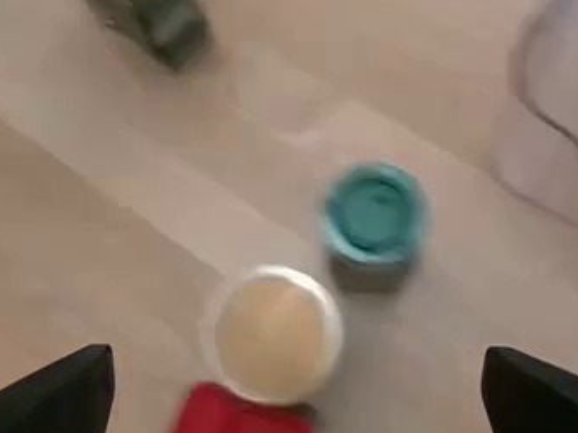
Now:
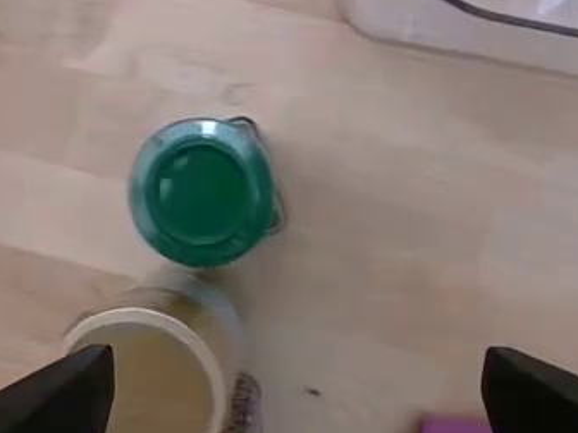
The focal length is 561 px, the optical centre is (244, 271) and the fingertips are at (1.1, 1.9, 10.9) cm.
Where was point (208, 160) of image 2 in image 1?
[384, 191]
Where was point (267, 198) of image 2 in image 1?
[414, 232]
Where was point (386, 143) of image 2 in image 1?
[497, 270]
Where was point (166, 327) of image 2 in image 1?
[306, 285]
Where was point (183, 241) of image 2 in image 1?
[347, 236]
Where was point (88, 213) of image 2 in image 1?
[247, 242]
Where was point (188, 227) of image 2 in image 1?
[357, 226]
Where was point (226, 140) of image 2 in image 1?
[402, 182]
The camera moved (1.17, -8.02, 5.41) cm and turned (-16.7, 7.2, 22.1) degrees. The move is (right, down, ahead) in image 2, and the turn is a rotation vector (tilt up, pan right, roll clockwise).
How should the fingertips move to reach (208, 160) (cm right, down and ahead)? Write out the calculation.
In image 1: (384, 191)
Lens distortion: small
Without the rotation = (384, 191) rotated by (16.7, -7.2, -22.1) degrees = (246, -20)
Parallax in y = -20 - 160 = -180 px
Pixels from centre = -20 - 271 = -291 px
Depth = (focal length * move down - pixels from centre * move ahead) / parallax = (561 * (-8.02) - (-291) * 5.41) / (-180) = (-4499.22 - (-1574.31)) / (-180) = -2924.91 / (-180) = 16.2 cm
Right of the camera = (x - centre x) * depth / focal length = (208 - 244) * 16.2 / 561 = -1.0 cm
Down from the camera = (y - centre y) * depth / focal length = (160 - 271) * 16.2 / 561 = -3.2 cm
From the fingertips = (right, down, depth) - fingertips = (-1.0, -3.2, 16.2) - (1.1, 1.9, 10.9) = (-2.1, -5.1, 5.3) cm
Would closing now pinch that exact spot? no
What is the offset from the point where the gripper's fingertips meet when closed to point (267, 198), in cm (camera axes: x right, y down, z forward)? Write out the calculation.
In image 1: (414, 232)
Lens distortion: small
Without the rotation = (414, 232) rotated by (16.7, -7.2, -22.1) degrees = (290, 14)
Parallax in y = 14 - 198 = -184 px
Pixels from centre = 14 - 271 = -257 px
Depth = (focal length * move down - pixels from centre * move ahead) / parallax = (561 * (-8.02) - (-257) * 5.41) / (-184) = (-4499.22 - (-1390.37)) / (-184) = -3108.85 / (-184) = 16.9 cm
Right of the camera = (x - centre x) * depth / focal length = (267 - 244) * 16.9 / 561 = 0.7 cm
Down from the camera = (y - centre y) * depth / focal length = (198 - 271) * 16.9 / 561 = -2.2 cm
From the fingertips = (right, down, depth) - fingertips = (0.7, -2.2, 16.9) - (1.1, 1.9, 10.9) = (-0.4, -4.1, 6.0) cm
Would closing now pinch that exact spot? no
